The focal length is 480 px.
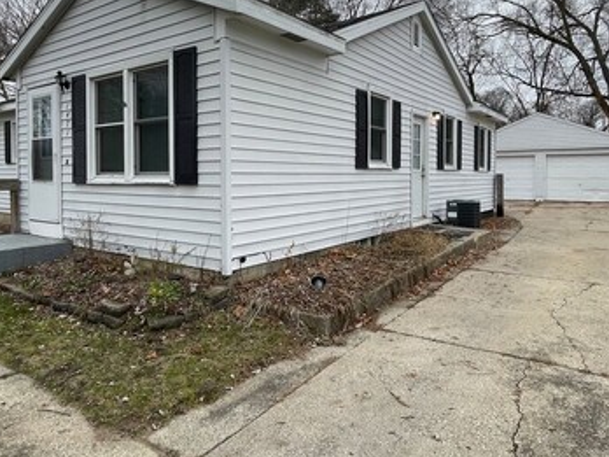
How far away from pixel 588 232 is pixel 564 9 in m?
20.3

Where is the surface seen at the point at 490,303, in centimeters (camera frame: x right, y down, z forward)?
(218, 86, 583)

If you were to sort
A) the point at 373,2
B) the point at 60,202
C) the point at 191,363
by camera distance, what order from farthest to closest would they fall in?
the point at 373,2 > the point at 60,202 > the point at 191,363

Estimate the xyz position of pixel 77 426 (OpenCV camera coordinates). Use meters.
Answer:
(-1.43, 1.23, 3.08)

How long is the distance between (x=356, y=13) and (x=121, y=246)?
2192 centimetres

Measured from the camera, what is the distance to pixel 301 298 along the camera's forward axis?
527 cm

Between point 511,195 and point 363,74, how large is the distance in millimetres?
17573

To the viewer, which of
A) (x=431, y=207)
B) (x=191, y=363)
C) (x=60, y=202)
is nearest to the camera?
(x=191, y=363)

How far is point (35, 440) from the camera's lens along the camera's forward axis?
2.92 metres

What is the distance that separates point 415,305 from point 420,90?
5768 millimetres

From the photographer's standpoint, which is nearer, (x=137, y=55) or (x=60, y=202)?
(x=137, y=55)

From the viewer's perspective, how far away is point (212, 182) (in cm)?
545

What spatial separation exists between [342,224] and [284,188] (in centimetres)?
162

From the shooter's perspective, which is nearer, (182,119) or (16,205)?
(182,119)

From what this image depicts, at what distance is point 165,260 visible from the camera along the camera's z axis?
605 centimetres

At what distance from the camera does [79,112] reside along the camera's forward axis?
22.0 feet

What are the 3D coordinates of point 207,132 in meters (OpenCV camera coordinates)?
(-1.13, -1.13, 5.42)

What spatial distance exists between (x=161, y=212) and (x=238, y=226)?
45.1 inches

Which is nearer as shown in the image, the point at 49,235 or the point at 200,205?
the point at 200,205

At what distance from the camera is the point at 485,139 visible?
562 inches

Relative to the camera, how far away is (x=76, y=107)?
22.1 ft

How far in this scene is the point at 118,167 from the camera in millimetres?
6501

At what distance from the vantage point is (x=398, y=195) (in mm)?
9247
